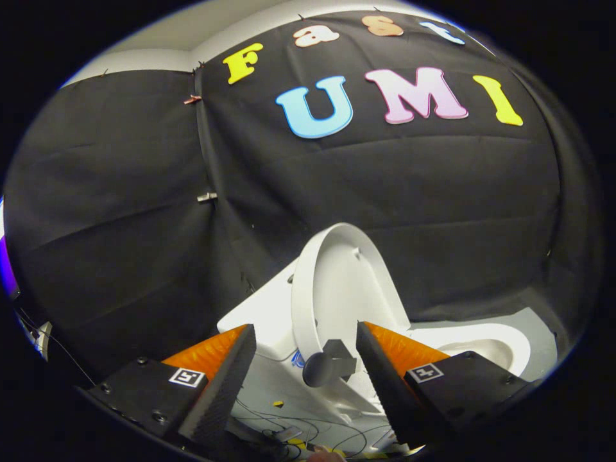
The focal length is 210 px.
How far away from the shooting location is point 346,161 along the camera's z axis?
824 mm

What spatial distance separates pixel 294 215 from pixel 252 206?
0.256m

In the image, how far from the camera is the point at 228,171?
43.42 inches

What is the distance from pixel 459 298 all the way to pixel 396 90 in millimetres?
1097

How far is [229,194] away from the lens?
1133 mm

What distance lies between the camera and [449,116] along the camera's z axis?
57.4 centimetres

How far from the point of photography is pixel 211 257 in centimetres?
110.0

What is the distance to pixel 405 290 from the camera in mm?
872

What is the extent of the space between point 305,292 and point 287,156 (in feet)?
2.802

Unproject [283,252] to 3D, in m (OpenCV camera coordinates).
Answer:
(-0.132, 0.131, 1.112)

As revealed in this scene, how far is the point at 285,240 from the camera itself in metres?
1.075

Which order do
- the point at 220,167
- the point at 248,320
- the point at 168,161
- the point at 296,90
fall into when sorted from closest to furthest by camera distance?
the point at 248,320
the point at 296,90
the point at 168,161
the point at 220,167

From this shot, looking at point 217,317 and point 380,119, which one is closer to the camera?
point 380,119

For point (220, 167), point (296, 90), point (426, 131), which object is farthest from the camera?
point (220, 167)

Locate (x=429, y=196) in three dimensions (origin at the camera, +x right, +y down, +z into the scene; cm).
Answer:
(47.7, -15.9, 72.2)

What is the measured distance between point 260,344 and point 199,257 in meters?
0.997

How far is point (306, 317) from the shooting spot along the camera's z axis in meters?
0.216

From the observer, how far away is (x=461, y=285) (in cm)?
74.0

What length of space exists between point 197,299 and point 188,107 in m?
1.440

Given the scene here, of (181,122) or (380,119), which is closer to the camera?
(380,119)

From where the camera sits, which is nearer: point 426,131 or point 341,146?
point 426,131

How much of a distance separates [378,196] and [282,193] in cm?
45.2

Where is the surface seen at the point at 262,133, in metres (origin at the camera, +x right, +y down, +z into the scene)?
(-0.232, -0.571, 0.951)
